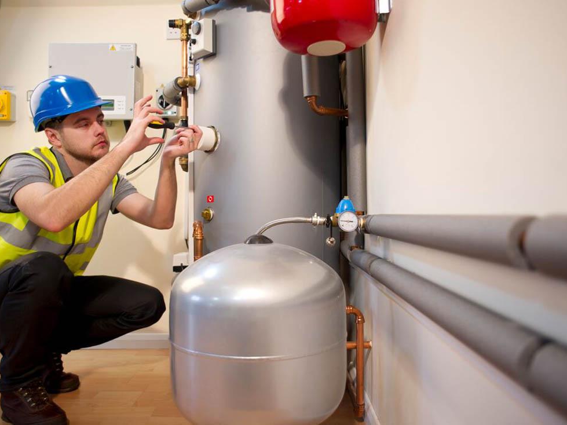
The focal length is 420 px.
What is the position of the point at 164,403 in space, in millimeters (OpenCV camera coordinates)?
(-330, 530, 1174)

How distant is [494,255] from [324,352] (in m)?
0.35

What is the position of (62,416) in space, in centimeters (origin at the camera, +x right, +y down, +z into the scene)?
(-54, 50, 103)

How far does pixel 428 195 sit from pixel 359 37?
37 cm

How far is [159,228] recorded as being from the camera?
1.35 m

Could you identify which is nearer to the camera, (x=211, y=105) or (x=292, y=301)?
(x=292, y=301)

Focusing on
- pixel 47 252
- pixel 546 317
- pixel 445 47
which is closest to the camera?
pixel 546 317

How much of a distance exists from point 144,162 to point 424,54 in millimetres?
1421

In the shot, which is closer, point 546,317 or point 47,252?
point 546,317

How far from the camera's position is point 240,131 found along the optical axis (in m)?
1.11

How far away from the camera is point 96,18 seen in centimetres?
180

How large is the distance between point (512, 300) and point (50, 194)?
981 mm

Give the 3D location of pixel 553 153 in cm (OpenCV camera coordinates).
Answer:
(20, -4, 32)

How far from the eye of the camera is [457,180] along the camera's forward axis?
0.50 metres

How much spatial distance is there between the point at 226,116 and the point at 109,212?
0.88m

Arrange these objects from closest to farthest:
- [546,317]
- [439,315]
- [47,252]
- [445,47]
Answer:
[546,317]
[439,315]
[445,47]
[47,252]

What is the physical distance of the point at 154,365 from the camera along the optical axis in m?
1.52

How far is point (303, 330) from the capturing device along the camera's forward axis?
1.94ft

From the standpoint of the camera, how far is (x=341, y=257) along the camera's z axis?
125 cm

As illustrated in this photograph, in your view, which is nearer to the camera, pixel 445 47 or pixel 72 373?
pixel 445 47

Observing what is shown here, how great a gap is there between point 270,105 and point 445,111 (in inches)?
24.8

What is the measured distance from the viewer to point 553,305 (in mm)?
316

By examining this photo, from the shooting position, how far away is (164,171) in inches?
49.7
